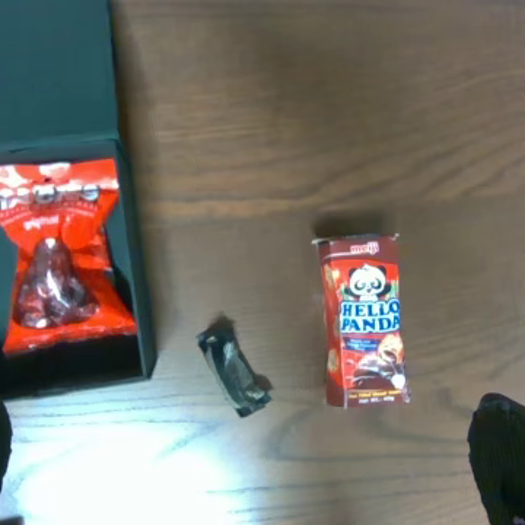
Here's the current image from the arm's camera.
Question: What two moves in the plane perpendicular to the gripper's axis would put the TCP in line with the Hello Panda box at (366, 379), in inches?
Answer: right 4.1, down 7.2

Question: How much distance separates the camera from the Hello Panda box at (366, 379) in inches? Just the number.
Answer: 15.4

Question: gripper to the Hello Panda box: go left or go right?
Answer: right

